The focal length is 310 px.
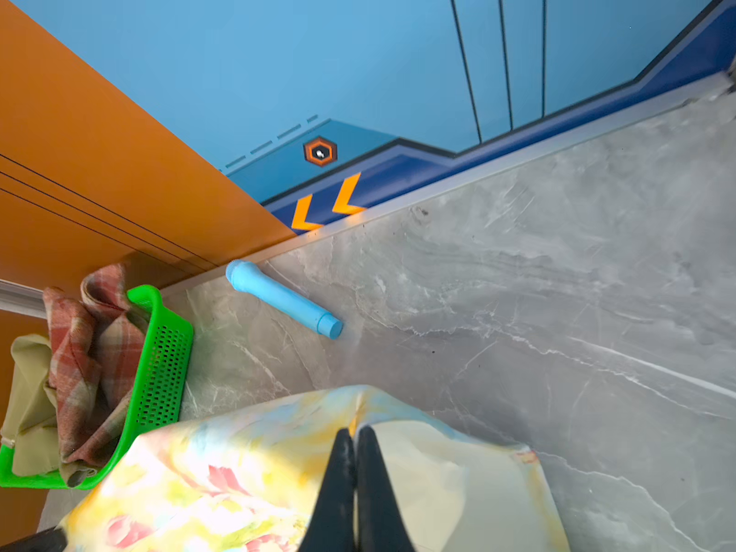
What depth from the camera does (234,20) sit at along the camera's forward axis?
0.263m

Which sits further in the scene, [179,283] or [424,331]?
[179,283]

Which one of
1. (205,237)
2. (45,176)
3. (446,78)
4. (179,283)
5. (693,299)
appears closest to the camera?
(693,299)

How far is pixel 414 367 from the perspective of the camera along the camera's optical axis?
0.358 metres

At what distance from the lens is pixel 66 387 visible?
0.418 meters

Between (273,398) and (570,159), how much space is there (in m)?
0.466

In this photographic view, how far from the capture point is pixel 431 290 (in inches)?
14.99

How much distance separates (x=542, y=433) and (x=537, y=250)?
17.0cm

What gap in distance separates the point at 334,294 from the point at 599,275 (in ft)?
1.000

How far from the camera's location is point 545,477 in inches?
10.72

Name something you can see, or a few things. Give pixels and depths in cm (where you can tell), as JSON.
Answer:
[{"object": "olive-green skirt", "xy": [27, 405]}, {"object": "plaid skirt", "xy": [87, 364], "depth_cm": 43.9}, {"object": "light-blue tube", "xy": [282, 297], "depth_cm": 43.9}, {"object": "floral skirt", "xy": [236, 477]}]

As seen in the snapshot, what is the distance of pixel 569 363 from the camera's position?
0.297 meters

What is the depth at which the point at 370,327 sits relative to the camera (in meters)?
0.400

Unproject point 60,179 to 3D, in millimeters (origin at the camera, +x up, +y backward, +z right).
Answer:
(121, -397, -414)

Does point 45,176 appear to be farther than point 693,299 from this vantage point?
Yes

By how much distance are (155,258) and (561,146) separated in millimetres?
680

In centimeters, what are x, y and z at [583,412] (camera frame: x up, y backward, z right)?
(-11.2, -28.1, 18.7)

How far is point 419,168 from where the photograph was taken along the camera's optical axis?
1.428 feet
